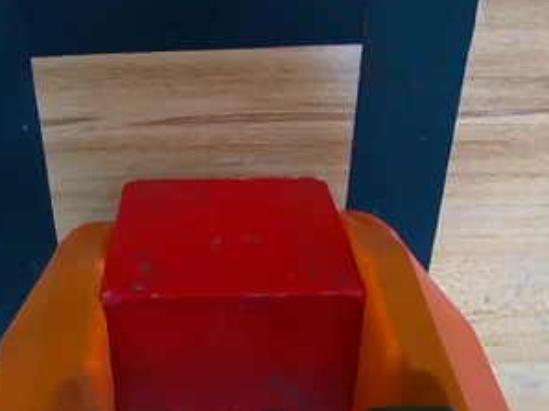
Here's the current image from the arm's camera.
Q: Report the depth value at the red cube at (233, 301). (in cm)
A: 11.3 cm
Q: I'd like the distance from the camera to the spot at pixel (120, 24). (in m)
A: 0.131 m
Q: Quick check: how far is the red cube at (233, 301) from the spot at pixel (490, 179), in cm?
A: 7.0 cm
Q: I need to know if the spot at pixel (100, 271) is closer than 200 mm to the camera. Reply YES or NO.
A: YES
